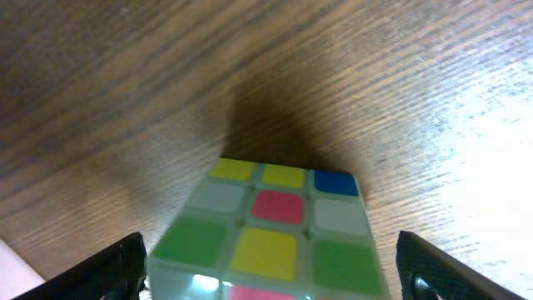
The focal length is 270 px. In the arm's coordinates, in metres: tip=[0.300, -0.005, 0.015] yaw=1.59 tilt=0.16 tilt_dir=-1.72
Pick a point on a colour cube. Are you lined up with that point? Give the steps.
Colour cube: at (267, 240)
Going straight down, the gripper lands at: (273, 205)
Error right in the image ~ 0.004 m
Error up in the image ~ 0.019 m (measured in the arm's xy plane; from this camera angle, the point appears below the landing spot)
Image right, in the arm's axes = (cos(yaw), sin(yaw)) = (cos(1.59), sin(1.59)) = (-0.019, 1.000)
Image up, in the arm's axes = (-sin(yaw), cos(yaw)) = (-1.000, -0.019)
Move = error right * image right + error up * image up = 0.004 * (-0.019, 1.000) + 0.019 * (-1.000, -0.019) = (-0.019, 0.004) m
Target = tip + move = (0.300, -0.005) + (-0.019, 0.004) = (0.281, -0.001) m
Length of the move = sqrt((-0.019)**2 + 0.004**2) = 0.019 m
Lined up (within 0.02 m)? 0.019 < 0.02, so yes
